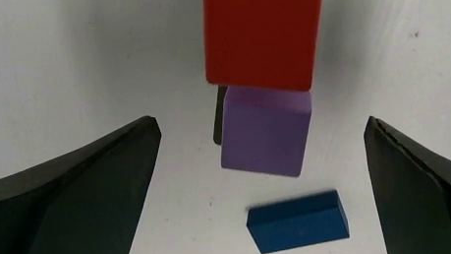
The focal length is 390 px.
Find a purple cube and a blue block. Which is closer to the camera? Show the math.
Purple cube: at (264, 121), depth ≈ 13.3 cm
Blue block: at (310, 220), depth ≈ 23.7 cm
Comparison: 13.3 < 23.7
Closer: purple cube
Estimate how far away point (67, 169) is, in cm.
9.0
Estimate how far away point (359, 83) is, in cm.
20.5
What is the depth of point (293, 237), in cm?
24.5
